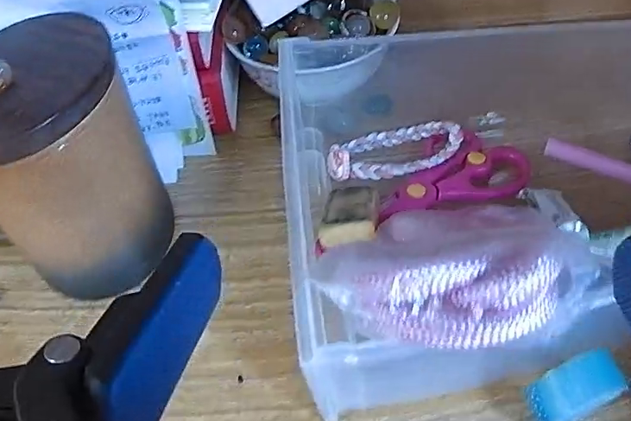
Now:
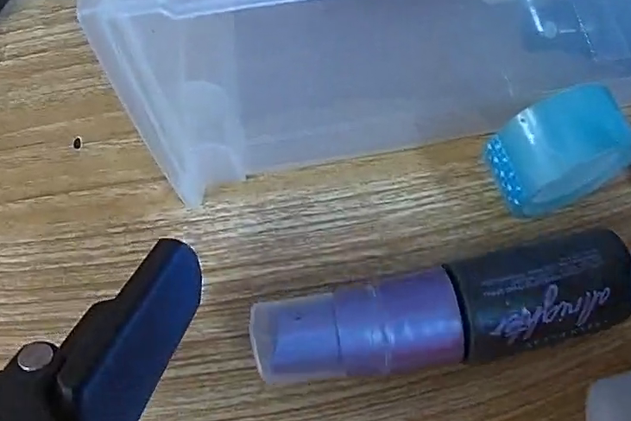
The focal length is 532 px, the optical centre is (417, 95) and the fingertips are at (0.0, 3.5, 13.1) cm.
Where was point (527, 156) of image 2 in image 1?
[550, 398]
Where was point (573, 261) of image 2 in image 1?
out of view
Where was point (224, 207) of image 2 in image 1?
out of view
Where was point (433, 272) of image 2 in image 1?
out of view
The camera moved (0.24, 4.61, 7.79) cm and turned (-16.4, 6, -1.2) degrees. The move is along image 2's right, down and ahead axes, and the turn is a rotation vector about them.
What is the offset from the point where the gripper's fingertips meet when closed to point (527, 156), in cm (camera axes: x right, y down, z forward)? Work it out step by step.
Same point in image 1: (550, 398)
Lens distortion: too large to triangulate
Estimated depth ≈ 12.3 cm
Right of the camera = (x - centre x) × depth / focal length = (527 - 417) × 12.3 / 532 = 2.5 cm
Down from the camera = (y - centre y) × depth / focal length = (156 - 95) × 12.3 / 532 = 1.4 cm
From the fingertips = (right, down, depth) - fingertips = (2.5, 1.4, 12.3) - (0.0, 3.5, 13.1) = (2.5, -2.1, -0.8) cm
Would closing now pinch that exact spot? no
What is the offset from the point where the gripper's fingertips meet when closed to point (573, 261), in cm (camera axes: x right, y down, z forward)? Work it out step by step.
Same point in image 1: out of view, so can't triangulate
Estimated depth ≈ 11.2 cm
Right of the camera ≈ 3.5 cm
Down from the camera ≈ 3.7 cm
From the fingertips = (right, down, depth) - fingertips = (3.5, 3.7, 11.2) - (0.0, 3.5, 13.1) = (3.5, 0.2, -1.9) cm
Would closing now pinch that exact spot? maybe
